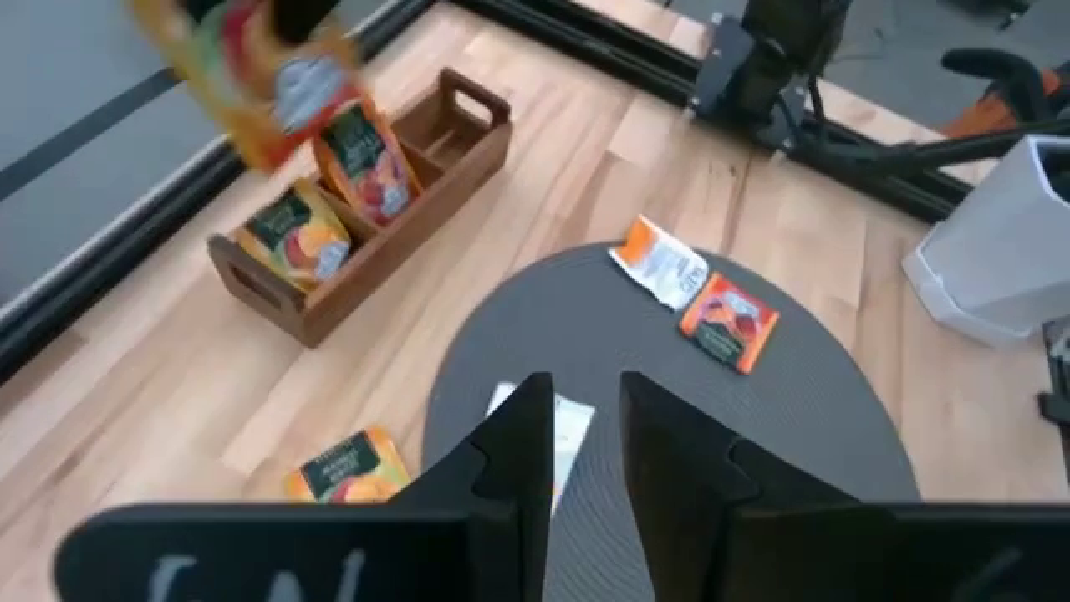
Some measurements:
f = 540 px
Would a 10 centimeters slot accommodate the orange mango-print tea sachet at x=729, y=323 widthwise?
Yes.
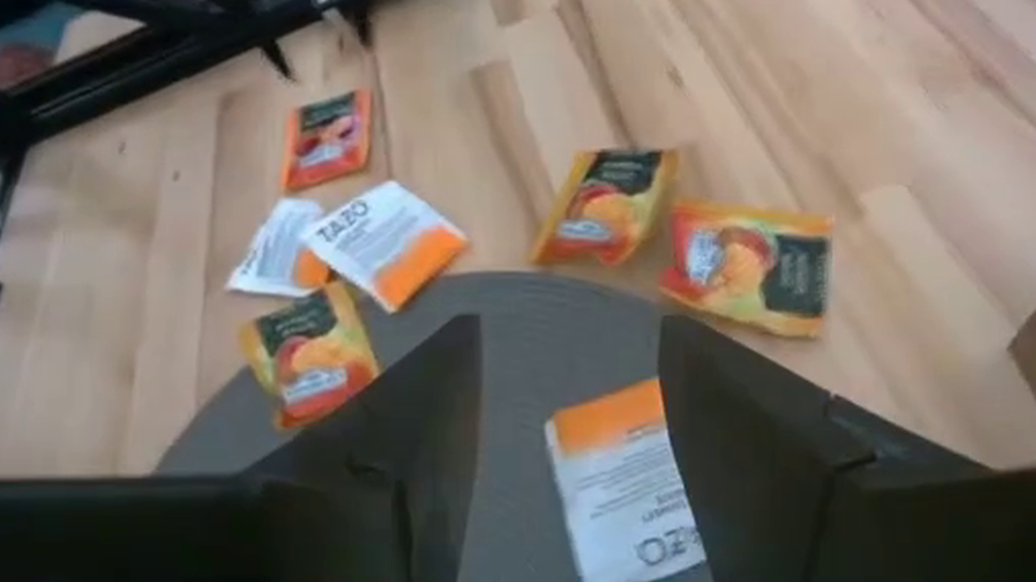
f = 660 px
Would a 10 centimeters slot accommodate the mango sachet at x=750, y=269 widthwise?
Yes.
